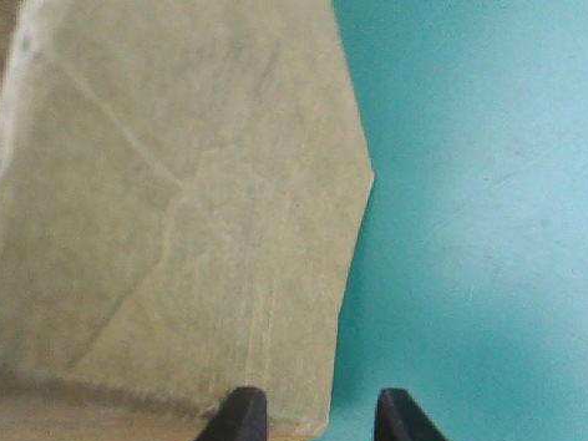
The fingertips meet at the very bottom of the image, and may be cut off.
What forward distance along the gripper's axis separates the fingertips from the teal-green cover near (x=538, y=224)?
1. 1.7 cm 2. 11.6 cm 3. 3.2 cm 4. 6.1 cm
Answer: 2
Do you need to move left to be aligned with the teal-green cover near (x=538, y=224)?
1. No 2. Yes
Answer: 1
